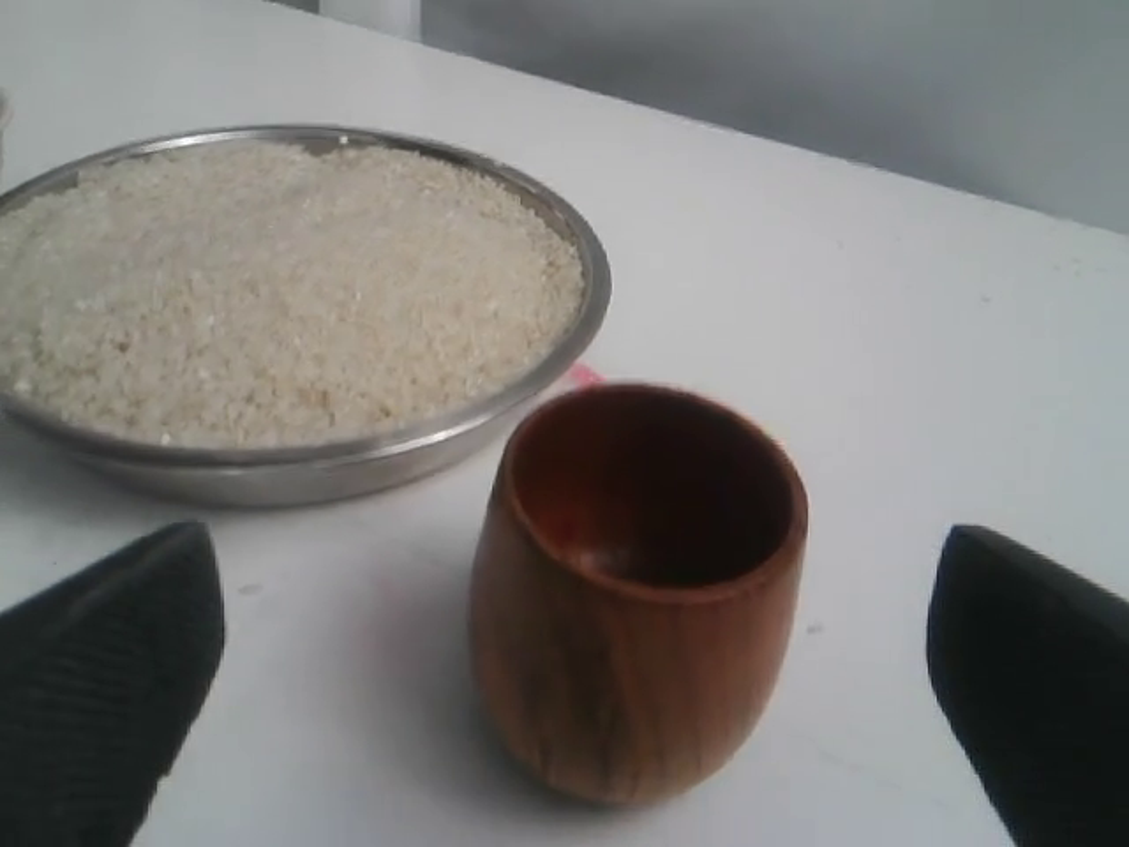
Which object lies further away from the lens, the wooden cup @ [637, 468] or the rice @ [240, 292]? Reply in plain English.

The rice is the more distant one.

Do you know how wide the wooden cup @ [637, 468] is in millimetres? A rough figure will do. Reply in plain English.

69 millimetres or so.

